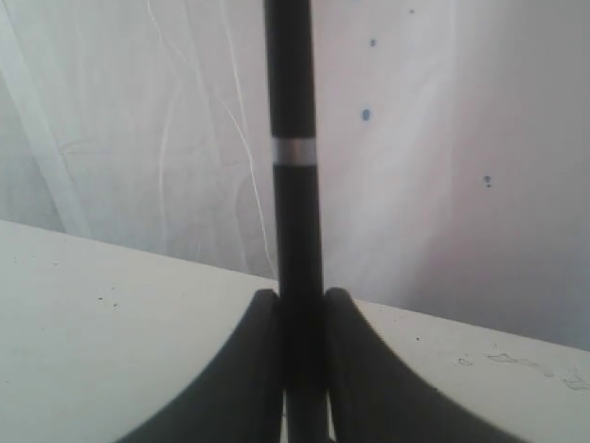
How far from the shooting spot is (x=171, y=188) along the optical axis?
591 millimetres

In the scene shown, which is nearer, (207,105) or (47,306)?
(47,306)

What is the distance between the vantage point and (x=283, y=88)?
0.308 ft

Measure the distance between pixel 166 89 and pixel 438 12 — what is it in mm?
299

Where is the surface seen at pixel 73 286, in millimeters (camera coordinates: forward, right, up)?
(471, -221, -64)

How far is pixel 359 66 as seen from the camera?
1.325 ft

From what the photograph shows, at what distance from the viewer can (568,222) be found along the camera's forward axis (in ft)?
1.274

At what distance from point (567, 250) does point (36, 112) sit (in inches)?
25.59

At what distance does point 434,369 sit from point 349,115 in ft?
0.748

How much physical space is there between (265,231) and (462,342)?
263 mm

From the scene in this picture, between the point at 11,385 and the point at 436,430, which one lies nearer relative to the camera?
the point at 436,430

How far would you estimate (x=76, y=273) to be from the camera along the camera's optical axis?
1.607ft

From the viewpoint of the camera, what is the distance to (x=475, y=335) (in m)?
0.371

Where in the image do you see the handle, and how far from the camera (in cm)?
(292,108), 9.4 cm

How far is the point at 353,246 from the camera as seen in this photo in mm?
501

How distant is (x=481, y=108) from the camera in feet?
1.224

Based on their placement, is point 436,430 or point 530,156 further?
point 530,156

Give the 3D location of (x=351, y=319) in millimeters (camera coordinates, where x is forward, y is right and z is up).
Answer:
(99, 12, -20)
